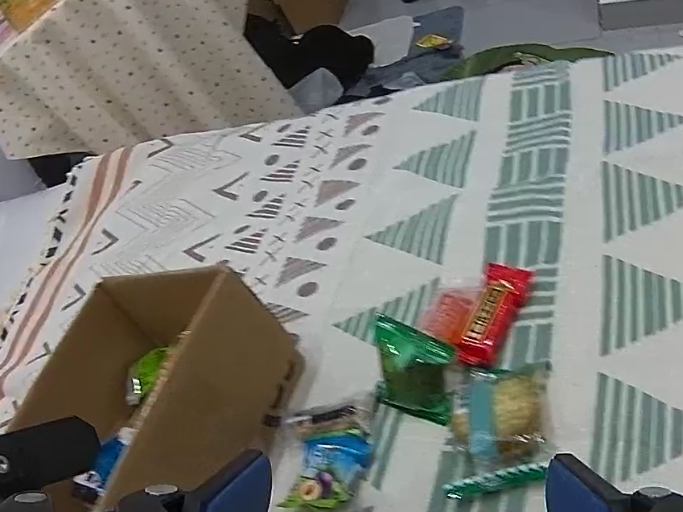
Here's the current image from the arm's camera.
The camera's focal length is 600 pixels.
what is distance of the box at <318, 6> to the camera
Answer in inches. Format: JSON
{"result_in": 74.2}
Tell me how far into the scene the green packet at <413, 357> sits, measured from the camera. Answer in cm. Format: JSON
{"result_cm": 33.2}
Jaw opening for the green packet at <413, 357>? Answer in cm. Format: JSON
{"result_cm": 3.7}
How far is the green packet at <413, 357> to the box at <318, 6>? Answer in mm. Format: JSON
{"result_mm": 1931}
